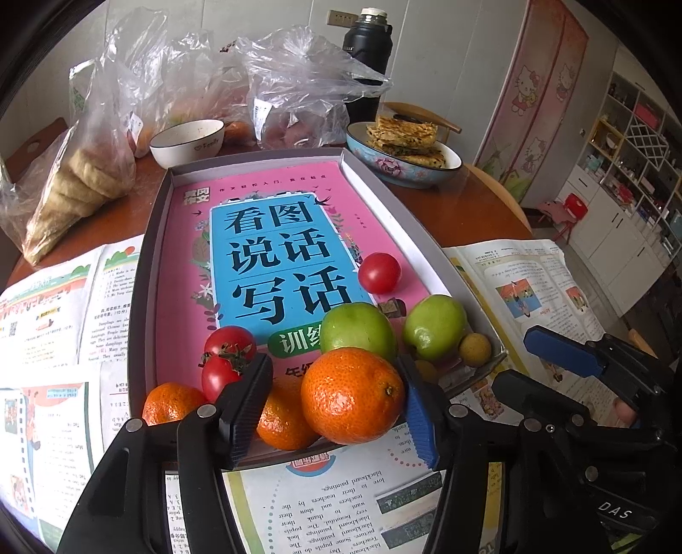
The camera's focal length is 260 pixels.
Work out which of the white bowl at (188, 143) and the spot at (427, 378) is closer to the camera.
spot at (427, 378)
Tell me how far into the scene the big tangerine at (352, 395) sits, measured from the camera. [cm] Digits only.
8.9
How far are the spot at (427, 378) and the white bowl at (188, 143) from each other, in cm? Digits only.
35.1
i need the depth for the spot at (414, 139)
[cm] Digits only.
30.2
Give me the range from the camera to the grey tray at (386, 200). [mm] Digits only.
255
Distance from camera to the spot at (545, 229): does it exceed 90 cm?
yes
